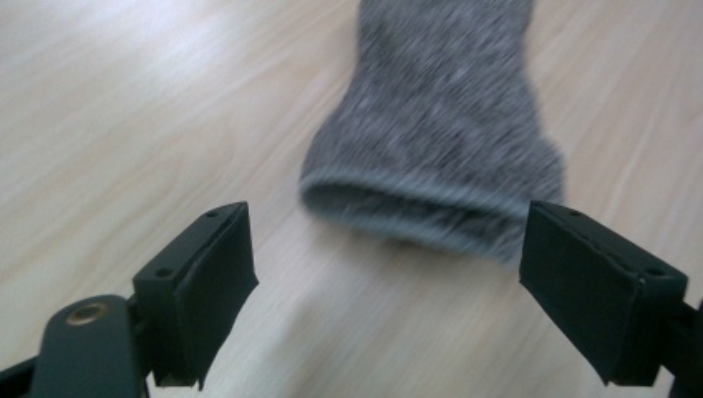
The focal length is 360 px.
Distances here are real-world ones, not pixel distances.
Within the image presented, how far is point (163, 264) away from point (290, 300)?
86 millimetres

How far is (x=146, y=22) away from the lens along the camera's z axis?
0.709ft

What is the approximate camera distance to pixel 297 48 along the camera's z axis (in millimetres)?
207

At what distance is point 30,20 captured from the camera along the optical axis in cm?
21.6

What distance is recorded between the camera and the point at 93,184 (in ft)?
0.555

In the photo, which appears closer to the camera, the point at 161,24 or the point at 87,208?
the point at 87,208

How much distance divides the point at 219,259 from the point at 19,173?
0.164m

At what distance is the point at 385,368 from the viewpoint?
0.137 meters

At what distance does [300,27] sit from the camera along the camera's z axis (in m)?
0.215

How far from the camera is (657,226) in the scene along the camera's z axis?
0.520 ft

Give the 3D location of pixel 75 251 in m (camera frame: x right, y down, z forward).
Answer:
(-0.121, 0.023, 0.155)

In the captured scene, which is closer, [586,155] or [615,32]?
[586,155]

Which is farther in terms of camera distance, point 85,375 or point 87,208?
point 87,208

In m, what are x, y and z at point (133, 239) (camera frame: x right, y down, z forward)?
(-0.096, 0.018, 0.158)

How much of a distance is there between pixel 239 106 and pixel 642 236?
0.657 feet

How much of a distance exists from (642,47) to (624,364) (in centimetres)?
22.0

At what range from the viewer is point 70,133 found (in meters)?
0.181
